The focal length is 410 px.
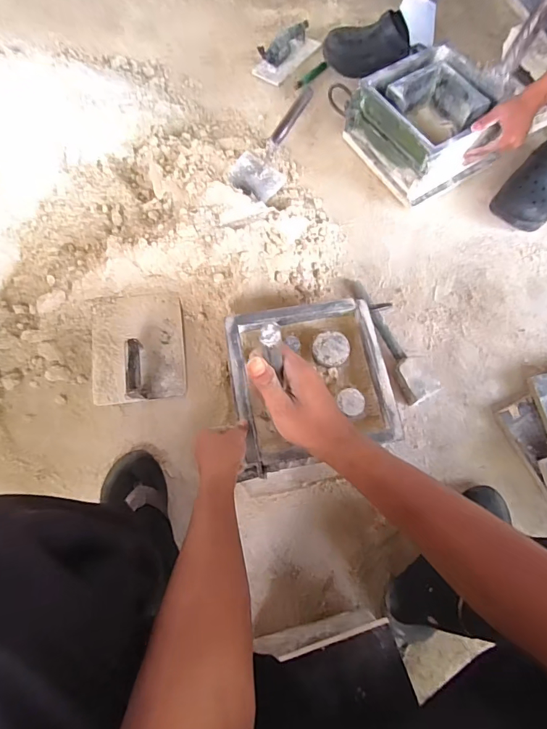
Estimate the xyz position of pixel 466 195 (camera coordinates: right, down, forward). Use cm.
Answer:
(40.6, -35.5, 87.2)

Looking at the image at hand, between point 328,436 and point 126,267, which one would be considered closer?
point 328,436

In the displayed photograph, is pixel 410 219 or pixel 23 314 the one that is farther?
pixel 410 219

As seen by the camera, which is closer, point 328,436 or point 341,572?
point 328,436

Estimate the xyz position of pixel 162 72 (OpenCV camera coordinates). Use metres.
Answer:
(-0.273, -0.715, 1.014)

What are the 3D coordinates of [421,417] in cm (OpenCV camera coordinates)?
(26.7, 9.5, 74.9)

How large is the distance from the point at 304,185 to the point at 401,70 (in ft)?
0.923

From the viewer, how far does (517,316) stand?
0.809 meters

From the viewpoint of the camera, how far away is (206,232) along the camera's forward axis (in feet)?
2.493

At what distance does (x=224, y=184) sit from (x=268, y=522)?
62.6 cm

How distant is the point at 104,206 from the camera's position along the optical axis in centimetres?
80.4

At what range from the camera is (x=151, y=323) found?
78.4 cm

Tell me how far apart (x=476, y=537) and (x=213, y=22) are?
4.270 feet

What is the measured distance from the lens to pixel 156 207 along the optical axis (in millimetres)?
816

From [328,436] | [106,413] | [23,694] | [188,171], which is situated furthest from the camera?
[188,171]

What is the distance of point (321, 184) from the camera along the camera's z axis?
889mm

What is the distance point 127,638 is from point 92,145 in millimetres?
861

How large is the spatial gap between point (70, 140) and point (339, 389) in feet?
2.278

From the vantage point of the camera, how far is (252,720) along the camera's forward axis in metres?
0.275

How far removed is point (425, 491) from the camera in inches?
14.04

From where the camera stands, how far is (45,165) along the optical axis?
0.769 metres

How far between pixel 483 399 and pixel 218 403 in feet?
1.582

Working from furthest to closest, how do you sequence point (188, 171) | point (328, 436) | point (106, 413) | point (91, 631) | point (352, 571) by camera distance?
1. point (188, 171)
2. point (106, 413)
3. point (352, 571)
4. point (328, 436)
5. point (91, 631)
